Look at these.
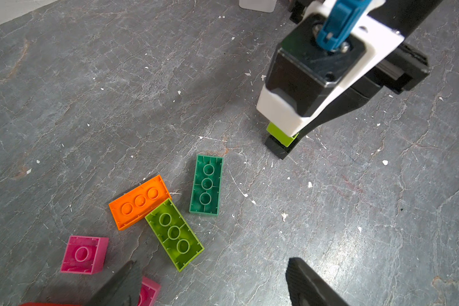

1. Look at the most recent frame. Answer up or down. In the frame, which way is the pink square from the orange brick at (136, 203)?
down
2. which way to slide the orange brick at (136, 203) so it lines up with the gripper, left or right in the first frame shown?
right
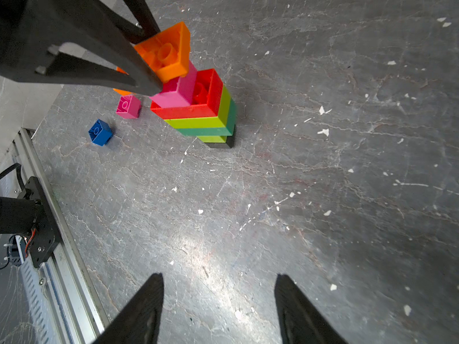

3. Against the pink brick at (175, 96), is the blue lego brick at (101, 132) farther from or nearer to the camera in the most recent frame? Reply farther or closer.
farther
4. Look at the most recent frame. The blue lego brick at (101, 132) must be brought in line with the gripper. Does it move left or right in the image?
right
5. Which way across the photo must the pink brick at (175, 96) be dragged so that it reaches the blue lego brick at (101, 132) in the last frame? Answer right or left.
left
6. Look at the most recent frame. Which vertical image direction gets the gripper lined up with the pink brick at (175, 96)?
up
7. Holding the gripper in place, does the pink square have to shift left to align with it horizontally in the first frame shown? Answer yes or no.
no
